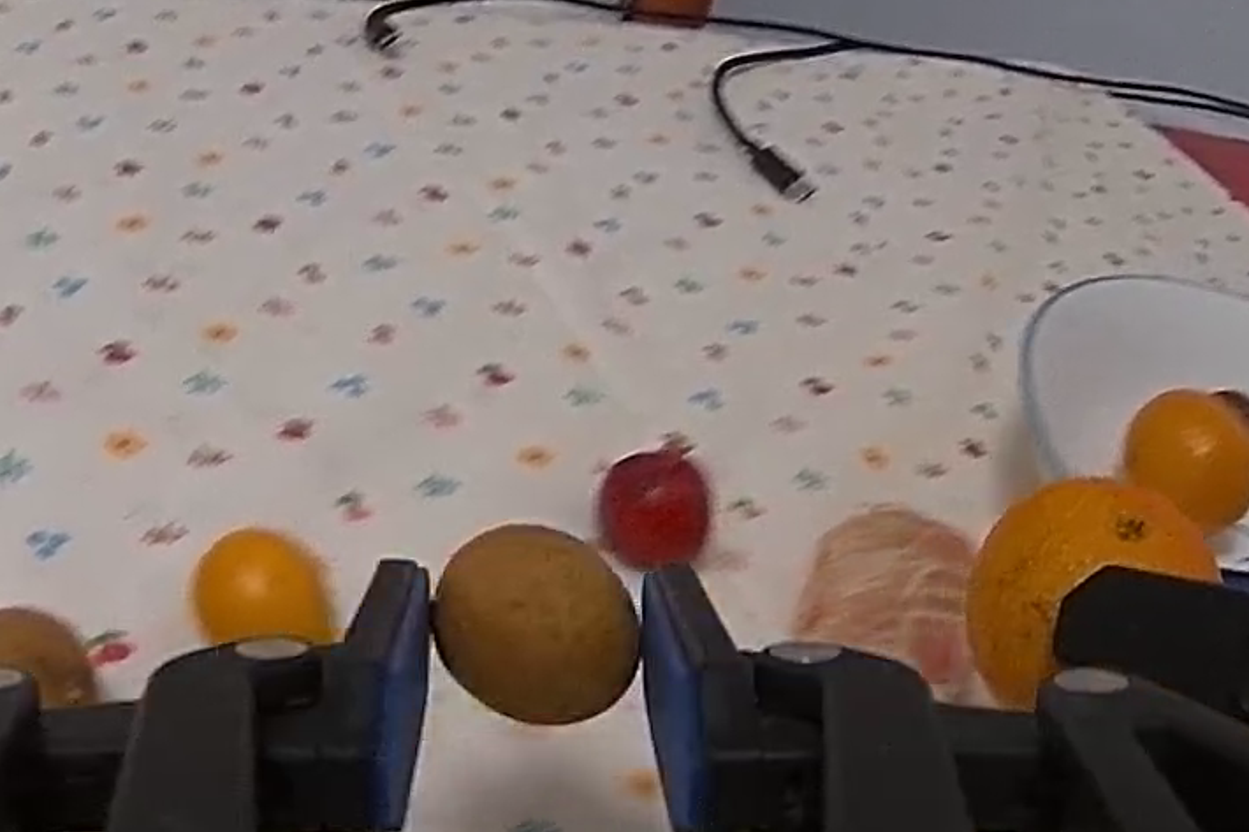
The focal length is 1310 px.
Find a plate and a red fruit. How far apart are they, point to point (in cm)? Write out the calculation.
Plate: at (1107, 342), depth ~ 34.2 cm
Red fruit: at (648, 502), depth ~ 26.3 cm
Gap across the image ~ 13.8 cm
Depth gap = 34.2 - 26.3 = 7.9 cm
Total distance = sqrt(gap across the image**2 + depth gap**2) = sqrt(13.8**2 + 7.9**2) = 15.9 cm
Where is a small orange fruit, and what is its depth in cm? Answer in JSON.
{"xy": [1088, 525], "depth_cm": 17.9}
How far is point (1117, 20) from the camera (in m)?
1.224
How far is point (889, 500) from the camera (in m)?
0.308
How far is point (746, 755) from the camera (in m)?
0.102
